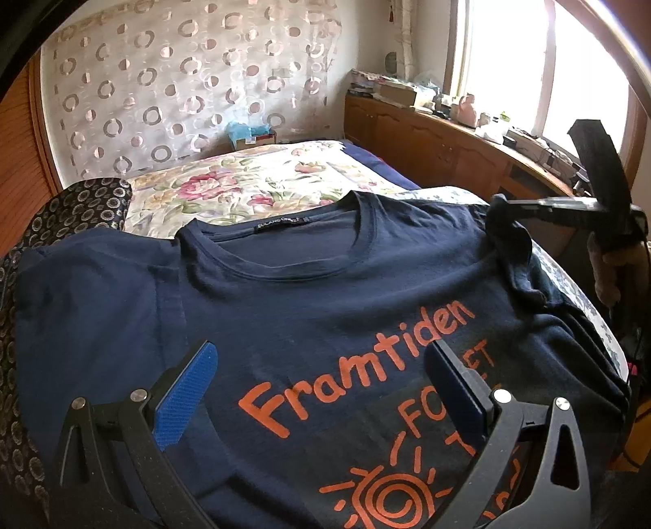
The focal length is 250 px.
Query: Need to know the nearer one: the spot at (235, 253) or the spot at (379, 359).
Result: The spot at (379, 359).
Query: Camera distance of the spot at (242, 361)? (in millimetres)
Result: 156 mm.
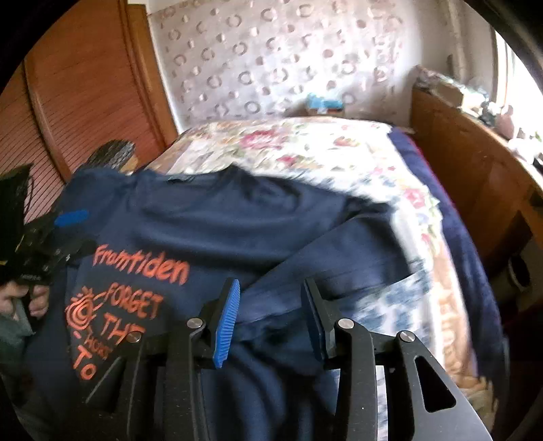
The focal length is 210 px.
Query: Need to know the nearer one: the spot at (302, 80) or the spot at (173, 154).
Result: The spot at (173, 154).
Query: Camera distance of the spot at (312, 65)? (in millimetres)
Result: 1428 mm.
